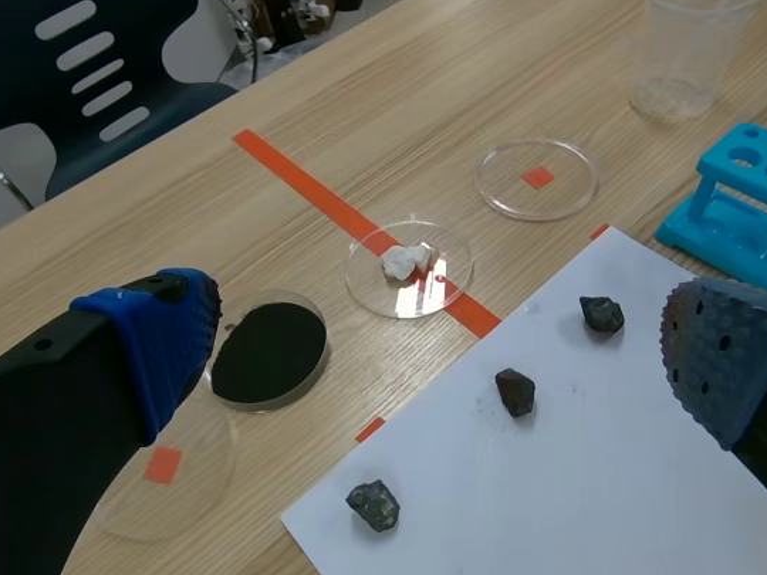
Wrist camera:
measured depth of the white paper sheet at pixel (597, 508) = 287 mm
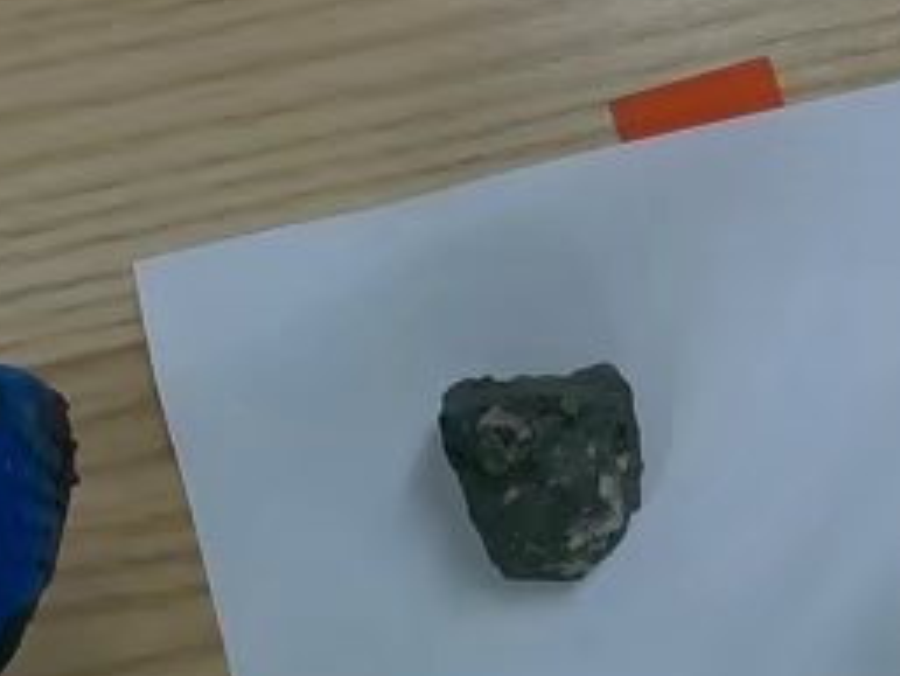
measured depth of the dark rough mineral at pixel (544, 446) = 146 mm
